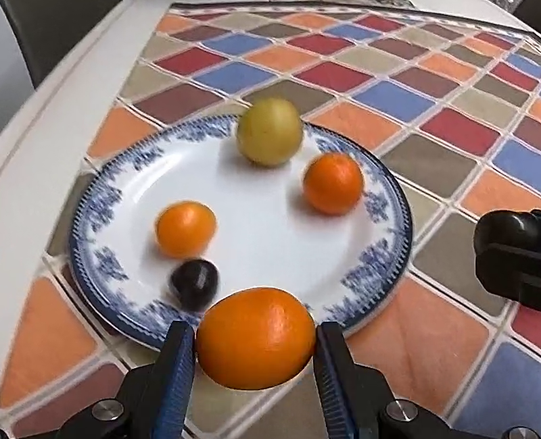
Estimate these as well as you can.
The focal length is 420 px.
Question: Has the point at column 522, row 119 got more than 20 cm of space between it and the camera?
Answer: Yes

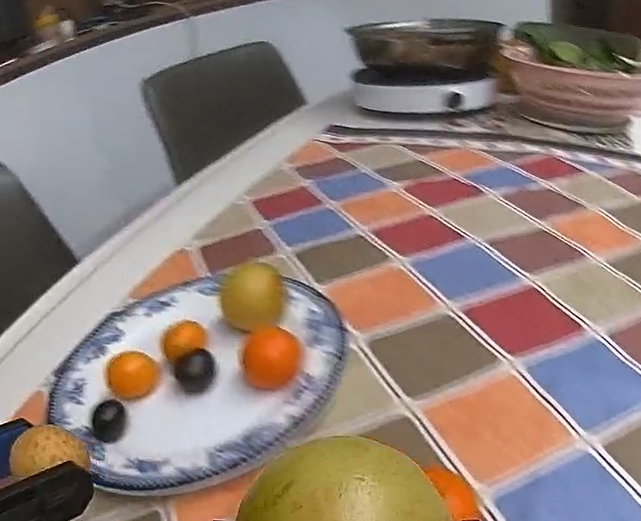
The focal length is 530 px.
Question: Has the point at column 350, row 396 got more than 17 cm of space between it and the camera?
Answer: Yes

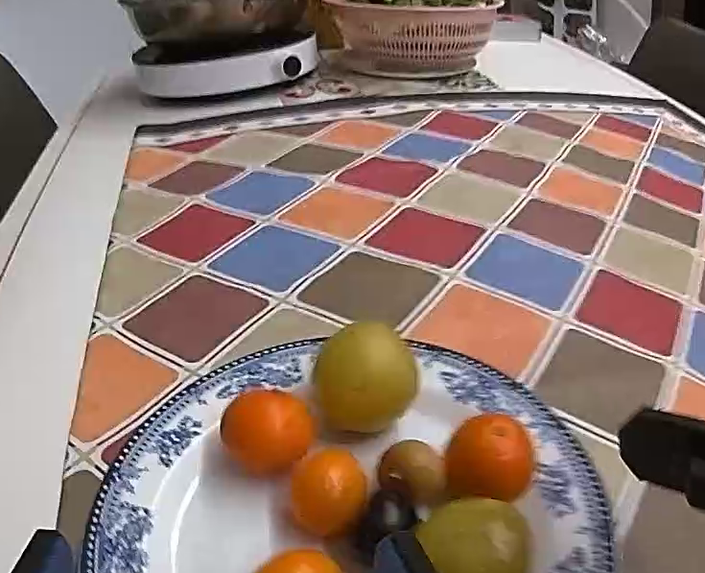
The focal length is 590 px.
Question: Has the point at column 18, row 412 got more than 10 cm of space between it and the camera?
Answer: Yes

